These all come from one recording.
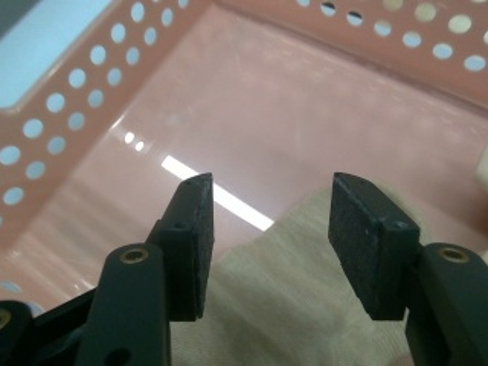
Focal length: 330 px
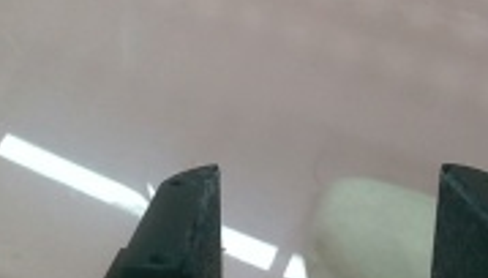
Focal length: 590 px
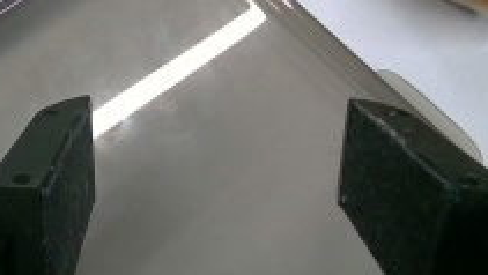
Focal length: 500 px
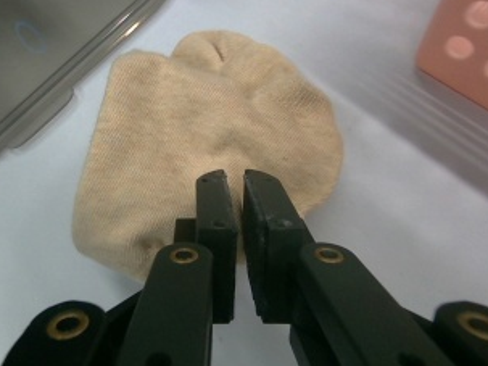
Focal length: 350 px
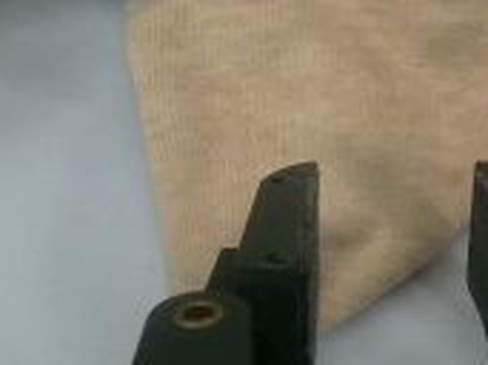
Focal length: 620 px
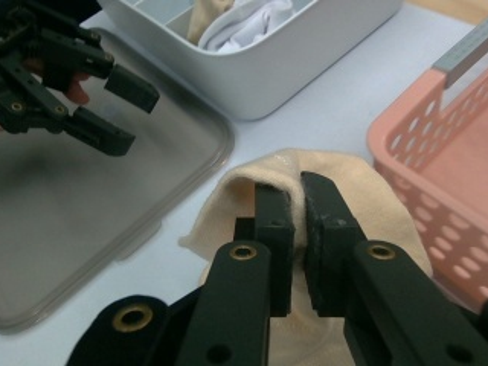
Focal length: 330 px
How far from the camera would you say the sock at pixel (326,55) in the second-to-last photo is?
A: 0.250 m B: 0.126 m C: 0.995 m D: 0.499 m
B

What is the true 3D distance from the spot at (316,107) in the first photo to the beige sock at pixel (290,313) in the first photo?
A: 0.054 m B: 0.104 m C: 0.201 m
B

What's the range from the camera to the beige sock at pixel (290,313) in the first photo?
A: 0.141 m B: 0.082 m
A

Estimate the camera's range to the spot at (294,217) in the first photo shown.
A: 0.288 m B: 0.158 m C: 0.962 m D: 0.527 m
B

